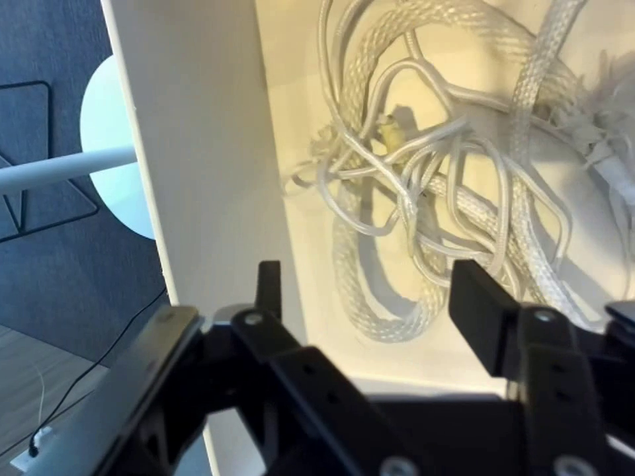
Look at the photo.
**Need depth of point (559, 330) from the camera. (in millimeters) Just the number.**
118

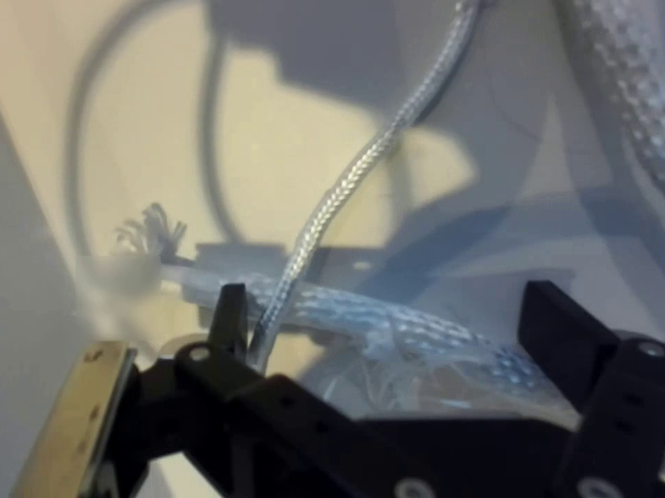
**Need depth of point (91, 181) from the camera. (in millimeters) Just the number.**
177

